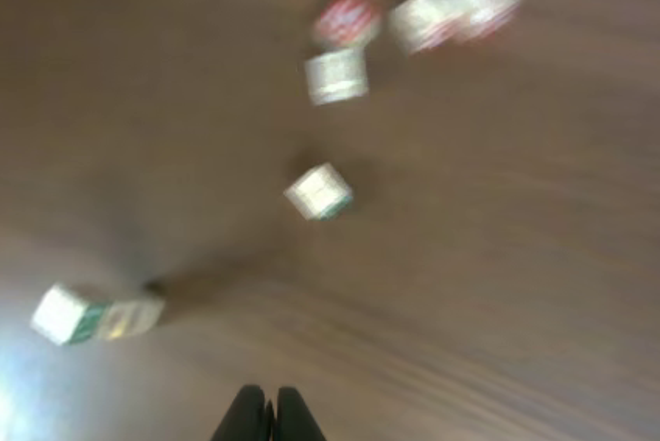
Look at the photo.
<question>whats the distance gripper tips -> the block at (321, 195)
In metres, please.</question>
<answer>Roughly 0.307 meters.</answer>
